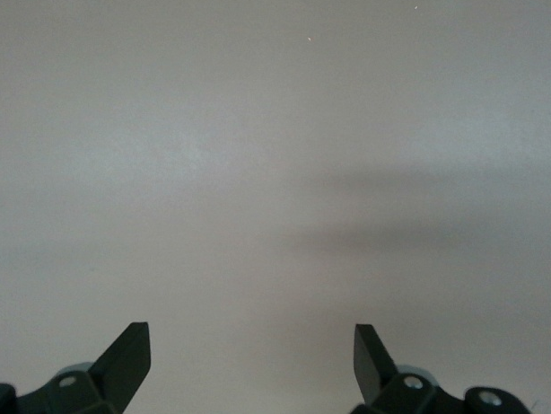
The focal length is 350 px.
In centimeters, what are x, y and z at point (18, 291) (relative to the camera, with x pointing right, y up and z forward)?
(-42.6, -14.0, 56.7)

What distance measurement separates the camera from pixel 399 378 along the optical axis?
98 mm

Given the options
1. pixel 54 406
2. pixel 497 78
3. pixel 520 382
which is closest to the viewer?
pixel 54 406

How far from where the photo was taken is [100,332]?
0.58 metres

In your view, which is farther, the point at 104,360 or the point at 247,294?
the point at 247,294

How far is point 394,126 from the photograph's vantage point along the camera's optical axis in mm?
507

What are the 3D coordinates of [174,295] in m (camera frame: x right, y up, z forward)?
(-0.164, -0.143, 0.559)

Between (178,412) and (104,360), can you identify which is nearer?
(104,360)

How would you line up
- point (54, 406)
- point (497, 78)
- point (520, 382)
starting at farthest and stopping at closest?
1. point (520, 382)
2. point (497, 78)
3. point (54, 406)

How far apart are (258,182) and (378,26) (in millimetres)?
278

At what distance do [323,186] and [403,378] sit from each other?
435 mm

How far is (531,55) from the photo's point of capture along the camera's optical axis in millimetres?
487

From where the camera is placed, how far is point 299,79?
50.6 cm

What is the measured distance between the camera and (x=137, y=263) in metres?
0.55

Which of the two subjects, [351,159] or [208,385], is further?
[208,385]

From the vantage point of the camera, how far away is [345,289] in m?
0.55

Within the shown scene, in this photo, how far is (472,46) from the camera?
0.49 m

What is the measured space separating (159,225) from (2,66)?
33.1 centimetres

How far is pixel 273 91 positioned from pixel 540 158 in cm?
39.8

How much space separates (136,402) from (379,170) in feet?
1.97

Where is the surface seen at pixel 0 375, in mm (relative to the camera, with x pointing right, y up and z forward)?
(-500, -307, 622)

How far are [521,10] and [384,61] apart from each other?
19.2cm

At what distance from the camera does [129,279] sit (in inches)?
21.94
